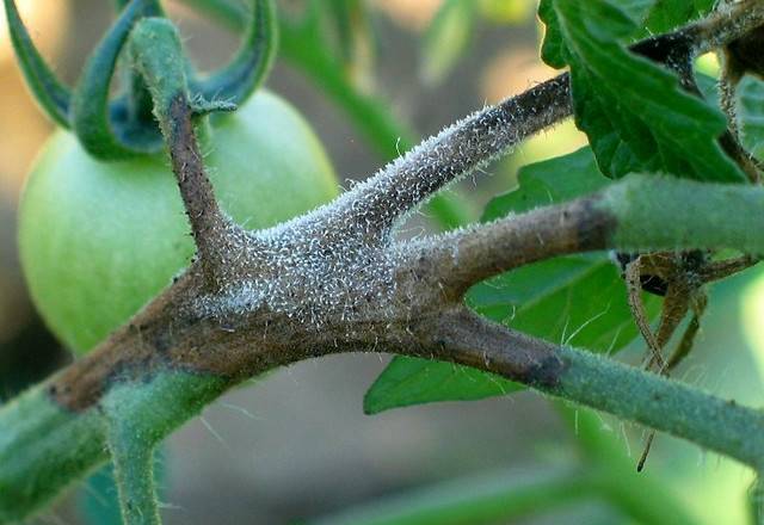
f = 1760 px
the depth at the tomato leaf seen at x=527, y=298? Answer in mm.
212 mm
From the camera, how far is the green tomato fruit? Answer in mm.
230 mm
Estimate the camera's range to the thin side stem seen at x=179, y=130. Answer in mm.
181 mm
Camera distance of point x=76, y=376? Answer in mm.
208 mm
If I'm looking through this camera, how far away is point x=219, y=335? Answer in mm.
191 mm
